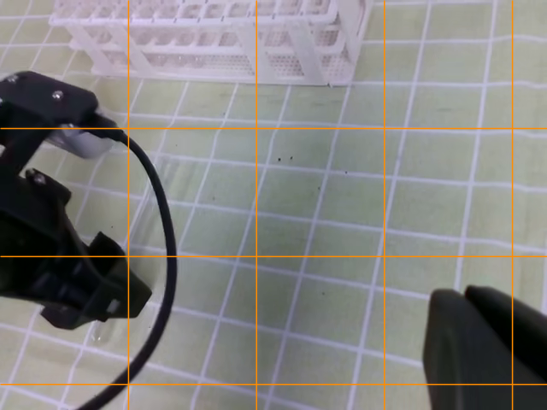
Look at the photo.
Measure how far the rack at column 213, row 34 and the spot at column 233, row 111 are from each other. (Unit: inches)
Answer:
Approximately 2.4 inches
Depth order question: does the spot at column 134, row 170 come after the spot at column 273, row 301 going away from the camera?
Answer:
Yes
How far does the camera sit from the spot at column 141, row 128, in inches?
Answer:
Approximately 17.4 inches
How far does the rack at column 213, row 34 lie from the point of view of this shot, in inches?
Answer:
Approximately 15.5 inches
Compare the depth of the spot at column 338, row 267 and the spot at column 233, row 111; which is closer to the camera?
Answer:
The spot at column 338, row 267
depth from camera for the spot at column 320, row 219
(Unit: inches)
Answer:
Approximately 14.0 inches
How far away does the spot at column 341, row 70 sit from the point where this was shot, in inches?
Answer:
Approximately 15.4 inches
